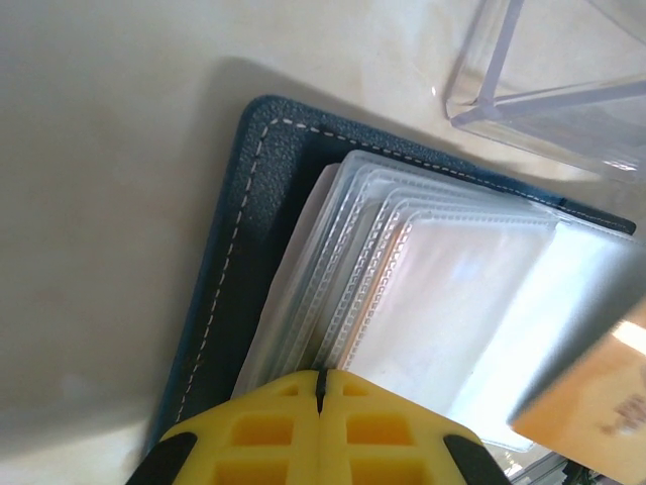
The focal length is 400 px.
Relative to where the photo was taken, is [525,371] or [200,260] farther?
[525,371]

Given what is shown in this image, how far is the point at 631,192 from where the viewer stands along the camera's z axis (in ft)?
0.485

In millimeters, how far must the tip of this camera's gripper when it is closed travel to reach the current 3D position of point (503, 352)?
66

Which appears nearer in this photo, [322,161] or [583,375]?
[322,161]

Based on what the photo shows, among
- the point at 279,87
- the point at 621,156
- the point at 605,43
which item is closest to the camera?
the point at 279,87

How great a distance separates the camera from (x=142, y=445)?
8.9cm

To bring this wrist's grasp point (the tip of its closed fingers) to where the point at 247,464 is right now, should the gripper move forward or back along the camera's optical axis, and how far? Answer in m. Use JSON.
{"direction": "back", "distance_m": 0.036}

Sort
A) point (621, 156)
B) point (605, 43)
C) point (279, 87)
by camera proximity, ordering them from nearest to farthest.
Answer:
1. point (279, 87)
2. point (605, 43)
3. point (621, 156)

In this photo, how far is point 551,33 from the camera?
0.089 meters

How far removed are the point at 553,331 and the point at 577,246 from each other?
34mm

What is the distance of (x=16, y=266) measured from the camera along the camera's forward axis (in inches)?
2.34

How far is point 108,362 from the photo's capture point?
7.5 cm

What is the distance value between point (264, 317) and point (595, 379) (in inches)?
4.81

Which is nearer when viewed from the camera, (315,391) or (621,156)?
(315,391)

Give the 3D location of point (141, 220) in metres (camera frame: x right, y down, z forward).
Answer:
(-0.029, -0.004, 0.065)

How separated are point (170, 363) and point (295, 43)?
0.065 meters

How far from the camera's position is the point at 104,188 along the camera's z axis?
6.0cm

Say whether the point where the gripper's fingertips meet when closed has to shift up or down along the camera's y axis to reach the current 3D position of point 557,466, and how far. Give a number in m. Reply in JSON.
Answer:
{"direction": "down", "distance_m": 0.144}

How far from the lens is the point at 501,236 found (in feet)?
0.309

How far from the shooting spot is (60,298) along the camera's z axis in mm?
65

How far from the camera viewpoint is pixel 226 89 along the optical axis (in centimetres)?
6.2

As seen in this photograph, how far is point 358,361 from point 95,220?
0.062 metres

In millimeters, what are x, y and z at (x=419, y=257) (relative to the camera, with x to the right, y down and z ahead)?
(22, 2, 85)

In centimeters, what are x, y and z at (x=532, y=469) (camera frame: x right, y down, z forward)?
(15.7, 16.2, 28.5)

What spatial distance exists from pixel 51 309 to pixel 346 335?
0.056 metres

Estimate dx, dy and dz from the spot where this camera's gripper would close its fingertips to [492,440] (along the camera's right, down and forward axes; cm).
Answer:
(6.7, 4.0, 5.7)
